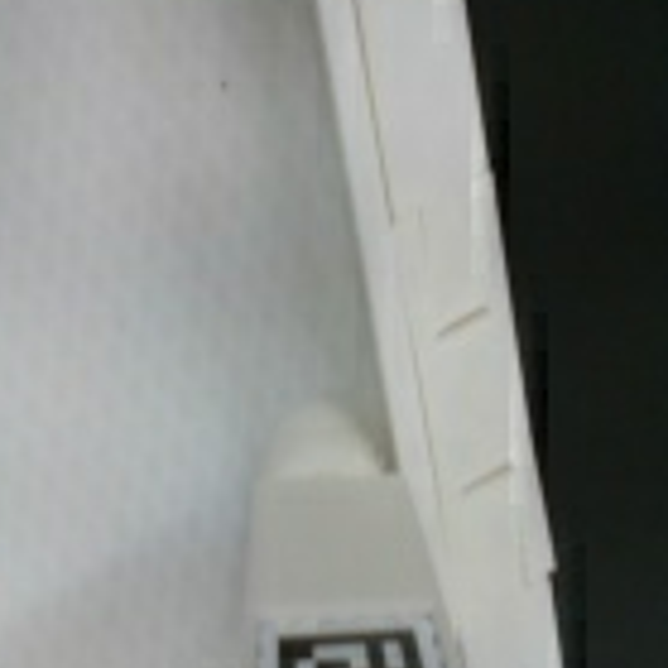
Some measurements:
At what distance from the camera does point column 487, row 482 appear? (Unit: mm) Estimated at 161 millimetres.
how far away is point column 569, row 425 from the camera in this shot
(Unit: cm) Point column 569, row 425 sits about 18.9 centimetres away.
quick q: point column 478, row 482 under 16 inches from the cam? Yep
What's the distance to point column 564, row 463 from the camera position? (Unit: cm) Close to 19.0 centimetres.
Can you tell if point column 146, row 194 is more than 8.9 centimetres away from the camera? Yep
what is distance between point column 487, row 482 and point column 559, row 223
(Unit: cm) The distance is about 4.6 centimetres.
